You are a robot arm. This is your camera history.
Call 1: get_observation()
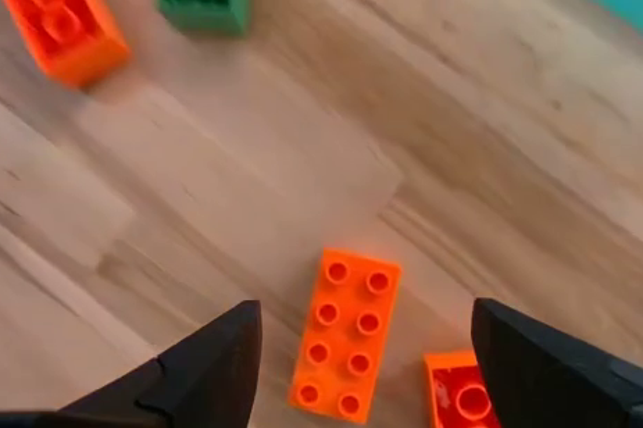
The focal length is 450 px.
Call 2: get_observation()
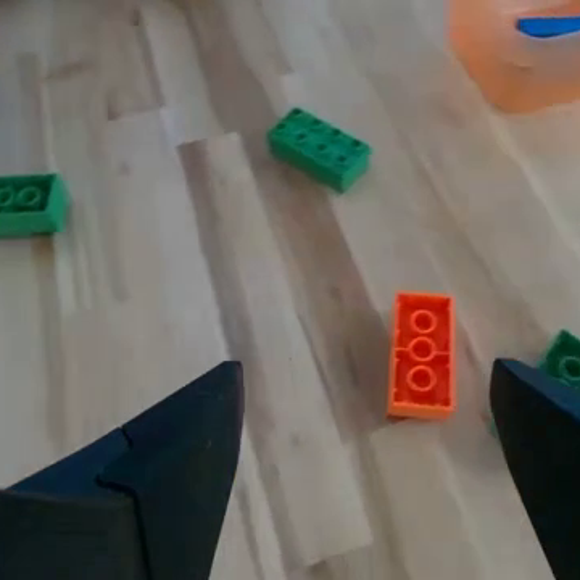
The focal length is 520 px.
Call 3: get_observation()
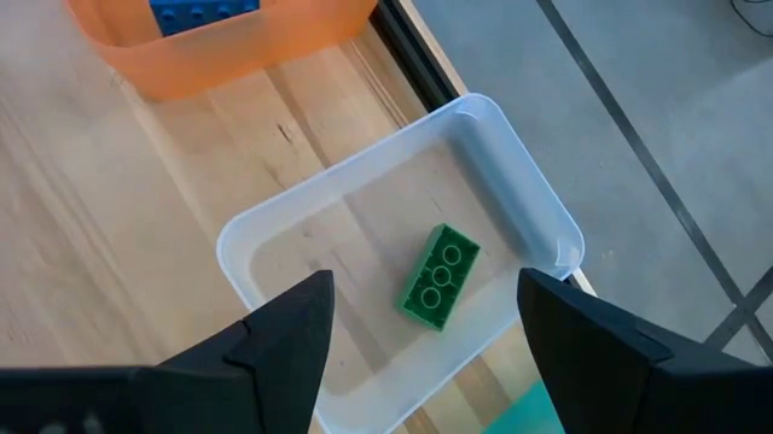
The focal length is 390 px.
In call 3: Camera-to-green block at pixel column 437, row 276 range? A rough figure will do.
Close to 10 inches.
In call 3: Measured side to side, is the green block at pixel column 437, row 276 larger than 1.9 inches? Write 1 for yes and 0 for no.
0
